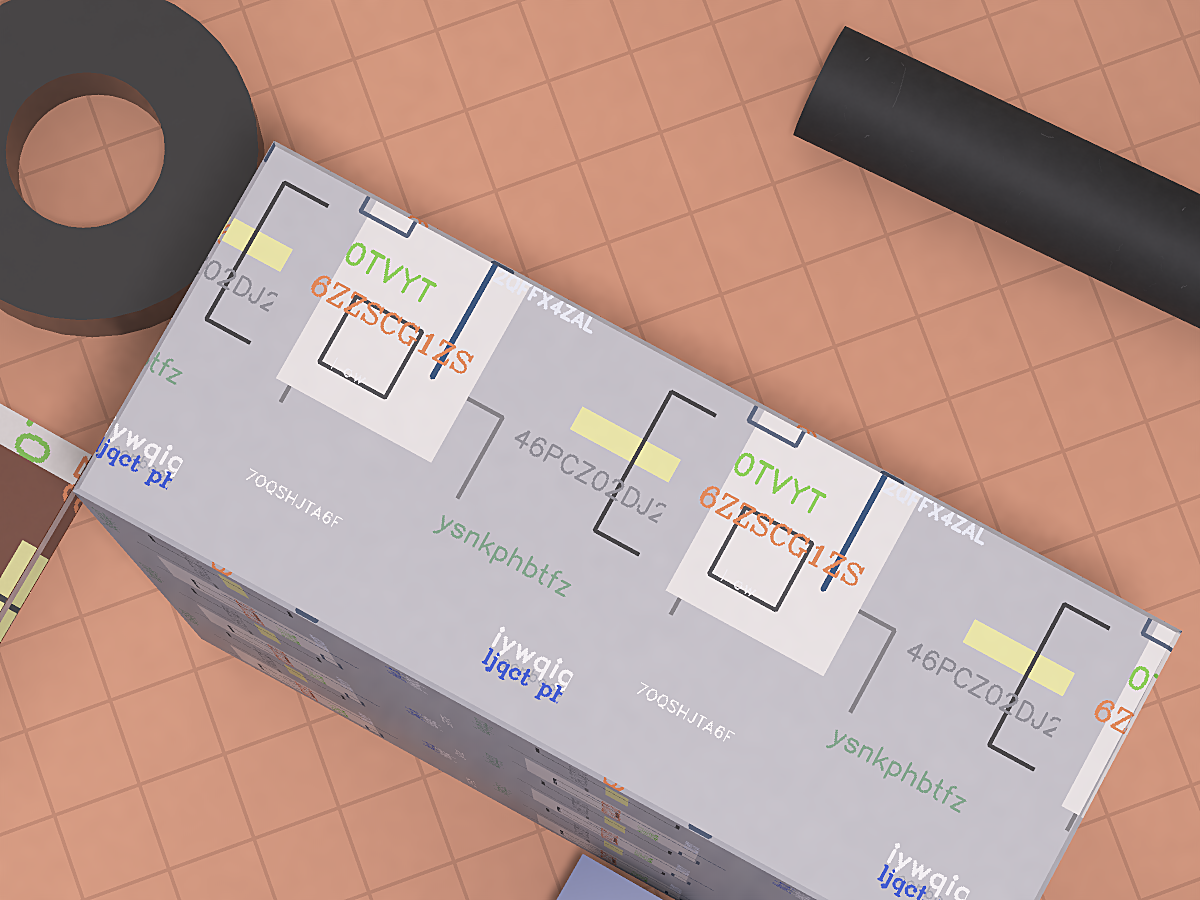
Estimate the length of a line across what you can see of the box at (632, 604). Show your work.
True size: about 15.8 cm
Opposite edges: (155, 347), (1070, 841)
Apparent size = sqrt((1070 - 155)^2 + (841 - 347)^2) = 1040 px
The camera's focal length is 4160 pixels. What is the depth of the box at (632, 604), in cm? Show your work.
Depth = focal length * true size / apparent size = 4160 * 15.8 / 1040 = 63.2 cm
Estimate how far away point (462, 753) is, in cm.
74.4
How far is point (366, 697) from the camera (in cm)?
73.6
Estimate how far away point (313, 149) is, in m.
0.86
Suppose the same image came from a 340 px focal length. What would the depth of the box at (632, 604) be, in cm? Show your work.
Depth = focal length * true size / apparent size = 340 * 15.8 / 1040 = 5.2 cm
